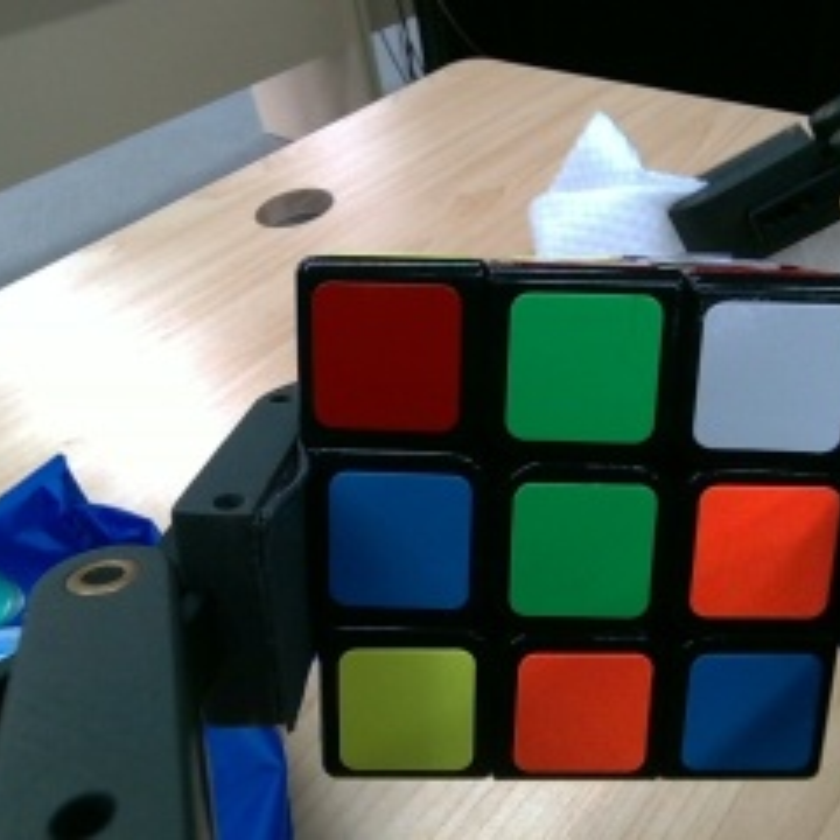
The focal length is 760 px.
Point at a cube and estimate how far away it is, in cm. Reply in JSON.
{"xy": [582, 526], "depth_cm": 8.3}
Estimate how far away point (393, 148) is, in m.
0.518
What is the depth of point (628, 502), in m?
0.083
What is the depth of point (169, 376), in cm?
35.7
